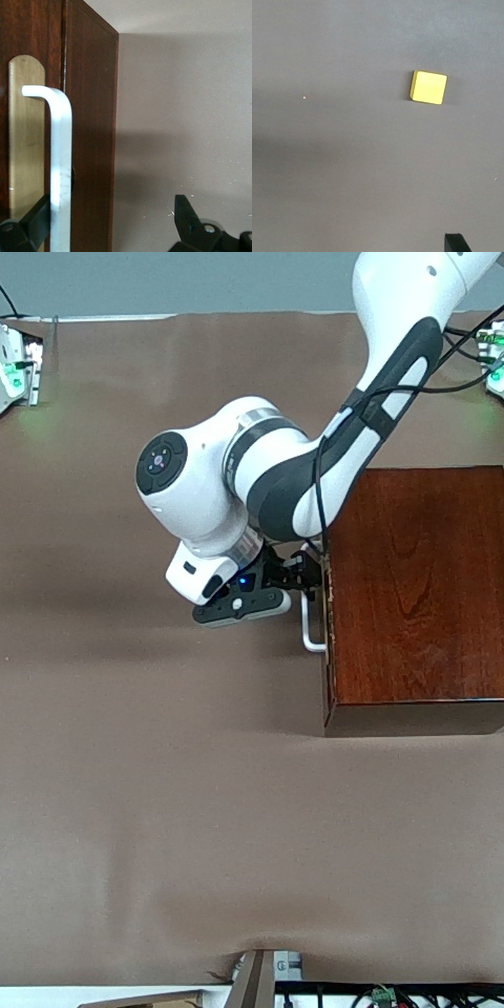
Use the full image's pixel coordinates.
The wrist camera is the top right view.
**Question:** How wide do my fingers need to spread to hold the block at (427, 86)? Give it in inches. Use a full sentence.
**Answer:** Width-wise, the block at (427, 86) comes in at 2.3 in.

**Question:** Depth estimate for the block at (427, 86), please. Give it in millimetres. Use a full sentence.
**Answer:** Along the camera's viewing axis, the block at (427, 86) is 572 mm out.

